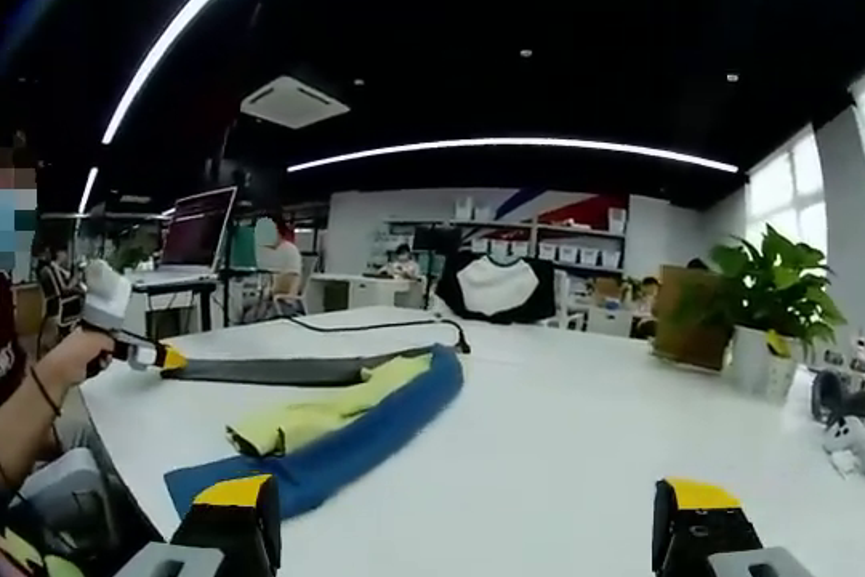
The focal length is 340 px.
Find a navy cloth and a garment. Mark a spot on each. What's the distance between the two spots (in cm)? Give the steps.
Navy cloth: at (308, 475), depth ≈ 21.0 cm
Garment: at (482, 290), depth ≈ 130.4 cm
Gap across the image ≈ 31.2 cm
Depth gap = 130.4 - 21.0 = 109.4 cm
Total distance = sqrt(gap across the image^2 + depth gap^2) = sqrt(31.2^2 + 109.4^2) = 113.8 cm
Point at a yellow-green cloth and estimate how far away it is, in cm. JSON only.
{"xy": [269, 431], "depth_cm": 23.3}
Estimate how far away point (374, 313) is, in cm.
113.3
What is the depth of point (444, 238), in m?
4.062
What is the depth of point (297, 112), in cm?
264.5
